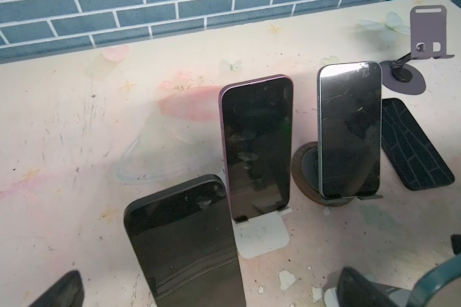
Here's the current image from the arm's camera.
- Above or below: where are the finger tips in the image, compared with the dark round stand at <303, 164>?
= below
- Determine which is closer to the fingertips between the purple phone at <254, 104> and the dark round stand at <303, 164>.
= purple phone
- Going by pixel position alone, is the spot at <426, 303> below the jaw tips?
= yes
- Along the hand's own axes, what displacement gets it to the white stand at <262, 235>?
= 64 mm right / 165 mm down / 162 mm forward
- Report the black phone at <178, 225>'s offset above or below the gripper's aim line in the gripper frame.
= 50 mm down
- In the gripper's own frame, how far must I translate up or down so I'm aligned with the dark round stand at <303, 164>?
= 120 mm down
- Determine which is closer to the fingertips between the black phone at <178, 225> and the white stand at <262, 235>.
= black phone
